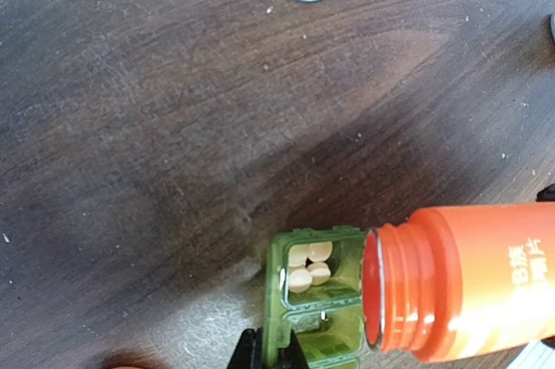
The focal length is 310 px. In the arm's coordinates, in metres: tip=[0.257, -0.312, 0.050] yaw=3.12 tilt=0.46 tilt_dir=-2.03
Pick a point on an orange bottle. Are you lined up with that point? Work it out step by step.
Orange bottle: at (458, 279)
Where the gripper would land: (267, 343)
Gap right in the image ≈ 0.042 m
Gap up in the image ≈ 0.028 m
Image right, in the arm's axes = (cos(yaw), sin(yaw)) = (cos(3.12), sin(3.12)) = (-1.000, 0.022)
Image up, in the arm's axes = (-sin(yaw), cos(yaw)) = (-0.022, -1.000)
Move = gap right × image right + gap up × image up = 0.042 × (-1.000, 0.022) + 0.028 × (-0.022, -1.000) = (-0.043, -0.027) m
Target = tip + move = (0.257, -0.312) + (-0.043, -0.027) = (0.214, -0.339) m
Length of the move = √((-0.043)² + (-0.027)²) = 0.051 m
Lined up (within 0.02 m)? 0.051 ≥ 0.02, so no
